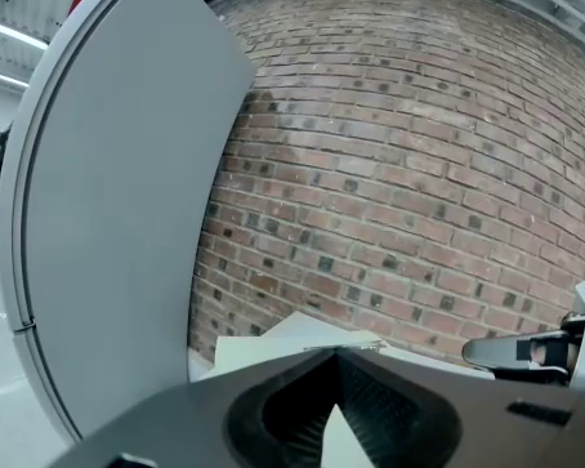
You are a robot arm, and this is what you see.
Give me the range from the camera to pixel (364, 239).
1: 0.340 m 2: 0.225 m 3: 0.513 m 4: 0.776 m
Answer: 3
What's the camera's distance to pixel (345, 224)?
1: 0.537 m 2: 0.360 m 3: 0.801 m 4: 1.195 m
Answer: 1
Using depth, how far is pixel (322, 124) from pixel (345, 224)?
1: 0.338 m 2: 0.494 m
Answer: 1
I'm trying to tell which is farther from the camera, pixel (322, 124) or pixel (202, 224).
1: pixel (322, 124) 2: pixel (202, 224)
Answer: 2
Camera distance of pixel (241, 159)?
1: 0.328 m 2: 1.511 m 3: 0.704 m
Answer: 3
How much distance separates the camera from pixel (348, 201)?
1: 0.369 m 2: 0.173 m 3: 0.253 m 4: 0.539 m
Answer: 4
